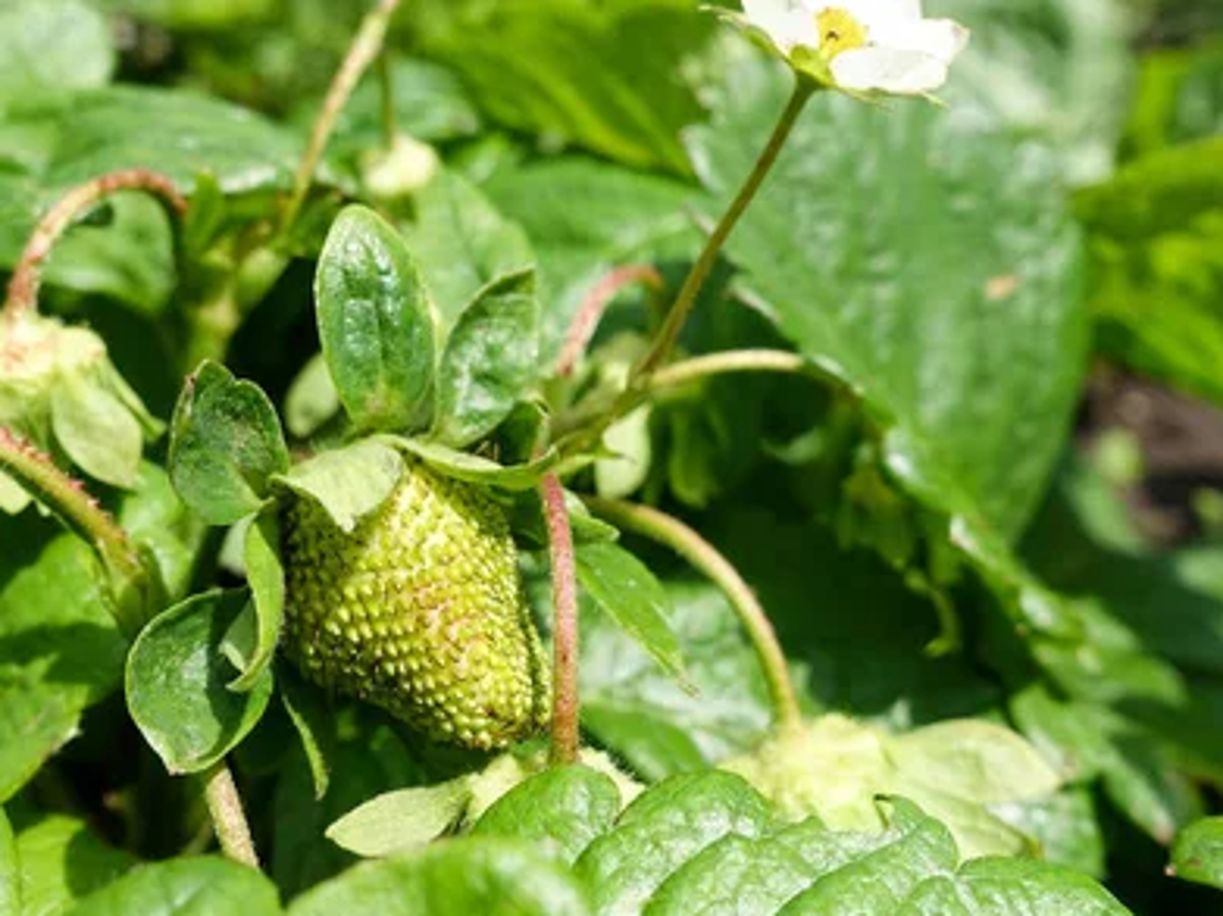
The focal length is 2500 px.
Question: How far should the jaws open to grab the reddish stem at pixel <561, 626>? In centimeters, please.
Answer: 0.2 centimetres

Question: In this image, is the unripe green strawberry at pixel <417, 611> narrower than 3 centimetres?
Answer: Yes

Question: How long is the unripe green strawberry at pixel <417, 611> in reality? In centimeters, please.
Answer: 2.8 centimetres

